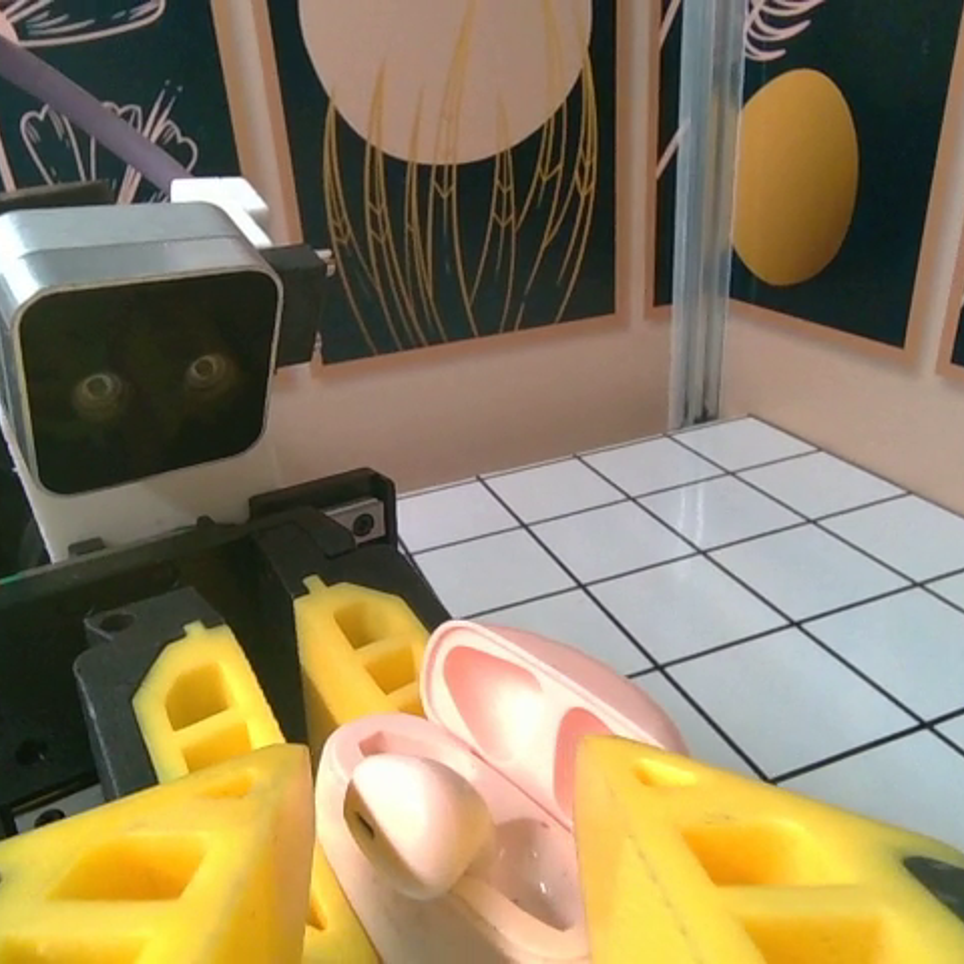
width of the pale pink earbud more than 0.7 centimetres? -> yes
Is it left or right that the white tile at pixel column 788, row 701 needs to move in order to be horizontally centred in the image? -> left
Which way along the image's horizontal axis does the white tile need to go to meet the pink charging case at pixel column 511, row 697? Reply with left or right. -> left
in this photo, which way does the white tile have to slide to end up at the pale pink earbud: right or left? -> left
